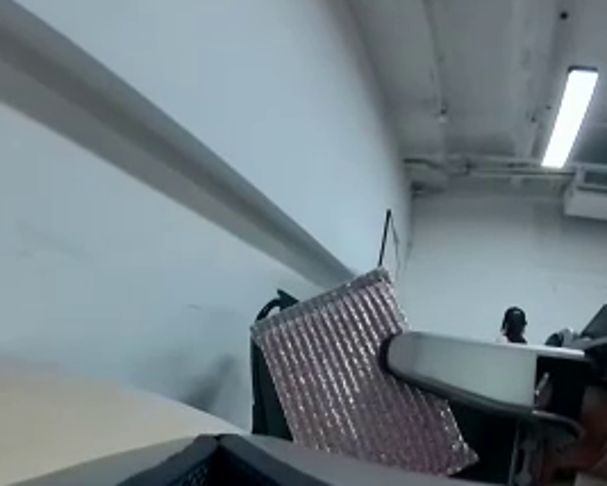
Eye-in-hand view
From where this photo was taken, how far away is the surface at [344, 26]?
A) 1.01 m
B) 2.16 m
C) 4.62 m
B

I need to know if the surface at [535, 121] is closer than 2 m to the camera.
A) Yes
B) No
B

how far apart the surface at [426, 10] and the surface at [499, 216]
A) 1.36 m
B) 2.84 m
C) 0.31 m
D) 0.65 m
B

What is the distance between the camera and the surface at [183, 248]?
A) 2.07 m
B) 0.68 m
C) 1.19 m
C

